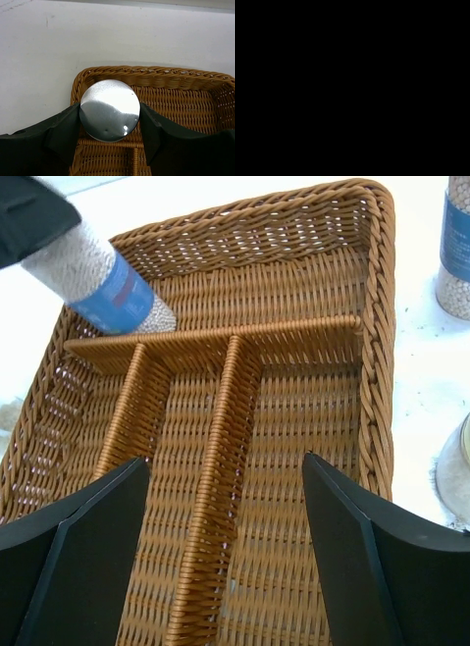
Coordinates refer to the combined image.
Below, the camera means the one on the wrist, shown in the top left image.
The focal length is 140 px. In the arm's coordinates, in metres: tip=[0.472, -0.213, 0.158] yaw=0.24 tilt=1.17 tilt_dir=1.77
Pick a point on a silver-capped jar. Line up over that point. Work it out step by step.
Silver-capped jar: pixel (108, 99)
Where the gripper would land: (110, 105)
Gap right in the image ~ -0.003 m
Gap up in the image ~ 0.002 m
Image right, in the arm's axes = (cos(yaw), sin(yaw)) = (cos(0.24), sin(0.24)) = (0.971, 0.238)
Image up, in the arm's axes = (-sin(yaw), cos(yaw)) = (-0.238, 0.971)
Move = gap right * image right + gap up * image up = -0.003 * (0.971, 0.238) + 0.002 * (-0.238, 0.971) = (-0.003, 0.001) m
Target = tip + move = (0.472, -0.213) + (-0.003, 0.001) = (0.469, -0.212) m
Length of the move = sqrt((-0.003)**2 + 0.001**2) = 0.003 m
Lined up already (within 0.02 m)? 0.003 < 0.02, so yes
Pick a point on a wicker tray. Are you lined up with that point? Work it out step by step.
Wicker tray: pixel (172, 74)
Where the gripper would land: (110, 105)
Gap right in the image ~ 0.112 m
Gap up in the image ~ 0.067 m
Image right, in the arm's axes = (cos(yaw), sin(yaw)) = (cos(0.24), sin(0.24)) = (0.971, 0.238)
Image up, in the arm's axes = (-sin(yaw), cos(yaw)) = (-0.238, 0.971)
Move = gap right * image right + gap up * image up = 0.112 * (0.971, 0.238) + 0.067 * (-0.238, 0.971) = (0.093, 0.092) m
Target = tip + move = (0.472, -0.213) + (0.093, 0.092) = (0.565, -0.121) m
Length of the move = sqrt(0.093**2 + 0.092**2) = 0.131 m
Lined up (within 0.02 m)? 0.131 >= 0.02, so no
